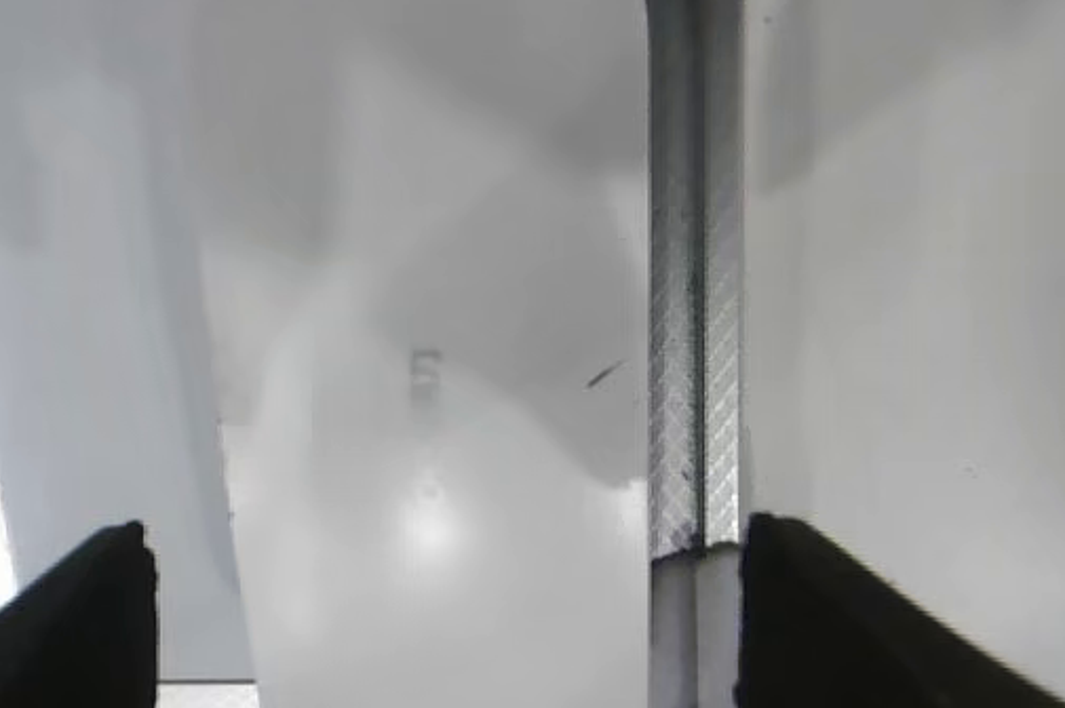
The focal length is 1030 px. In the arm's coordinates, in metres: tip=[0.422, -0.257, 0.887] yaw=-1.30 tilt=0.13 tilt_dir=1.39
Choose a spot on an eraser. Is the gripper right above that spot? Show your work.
Eraser: at (431, 346)
Going straight down, the gripper lands at: (463, 468)
Error right in the image ≈ -0.004 m
Error up in the image ≈ 0.018 m
Image right, in the arm's axes = (cos(yaw), sin(yaw)) = (cos(-1.30), sin(-1.30)) = (0.267, -0.964)
Image up, in the arm's axes = (-sin(yaw), cos(yaw)) = (0.964, 0.267)
Move = error right × image right + error up × image up = -0.004 × (0.267, -0.964) + 0.018 × (0.964, 0.267) = (0.016, 0.009) m
Goal = tip + move = (0.422, -0.257) + (0.016, 0.009) = (0.438, -0.248) m
Distance to move = √(0.016² + 0.009²) = 0.018 m
Lined up (within 0.02 m)? 0.018 < 0.02, so yes
